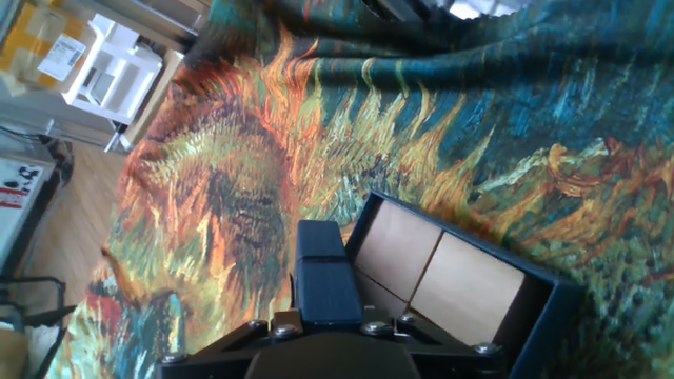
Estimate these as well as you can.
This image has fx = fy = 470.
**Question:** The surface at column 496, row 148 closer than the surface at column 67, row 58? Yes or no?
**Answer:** Yes.

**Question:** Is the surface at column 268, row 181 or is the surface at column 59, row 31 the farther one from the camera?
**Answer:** The surface at column 59, row 31.

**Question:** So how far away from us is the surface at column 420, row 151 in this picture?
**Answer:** 42.5 centimetres.

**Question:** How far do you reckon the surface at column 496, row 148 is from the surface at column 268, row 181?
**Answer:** 25.7 centimetres.

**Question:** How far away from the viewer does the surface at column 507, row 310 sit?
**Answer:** 29.8 centimetres.

